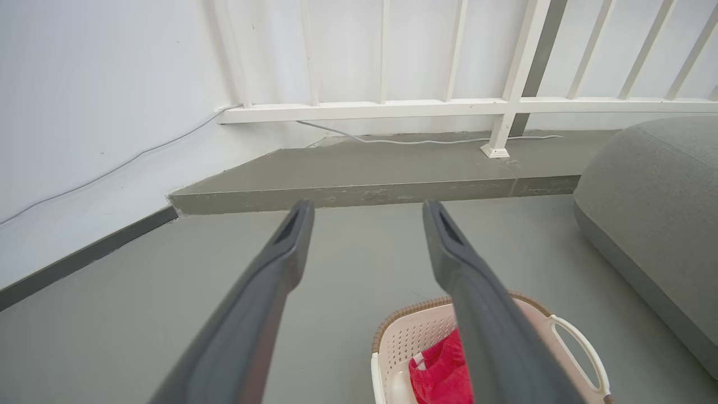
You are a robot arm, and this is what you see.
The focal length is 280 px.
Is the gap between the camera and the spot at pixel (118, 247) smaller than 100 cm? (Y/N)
Y
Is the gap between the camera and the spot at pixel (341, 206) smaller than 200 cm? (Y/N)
Y
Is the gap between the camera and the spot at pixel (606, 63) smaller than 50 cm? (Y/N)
N
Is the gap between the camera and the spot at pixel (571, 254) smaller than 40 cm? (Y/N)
N
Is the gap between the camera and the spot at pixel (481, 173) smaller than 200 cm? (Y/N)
Y
